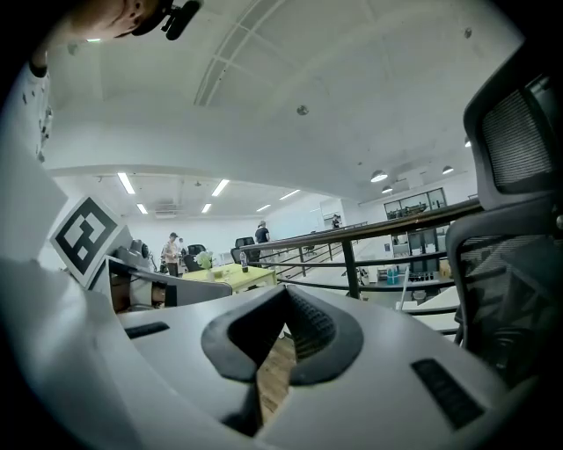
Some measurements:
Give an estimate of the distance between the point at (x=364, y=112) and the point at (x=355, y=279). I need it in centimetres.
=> The point at (x=355, y=279) lies at a distance from the point at (x=364, y=112) of about 357.6cm.
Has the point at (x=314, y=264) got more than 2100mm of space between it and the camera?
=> no
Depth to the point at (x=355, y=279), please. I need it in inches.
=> In camera coordinates, the point at (x=355, y=279) has a depth of 31.1in.
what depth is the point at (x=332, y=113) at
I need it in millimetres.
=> From where the picture was taken, the point at (x=332, y=113) is about 2382mm away.
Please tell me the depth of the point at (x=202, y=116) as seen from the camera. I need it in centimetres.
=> The camera is separated from the point at (x=202, y=116) by 165.7cm.
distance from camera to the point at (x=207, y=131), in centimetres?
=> From where the picture was taken, the point at (x=207, y=131) is about 172.7cm away.
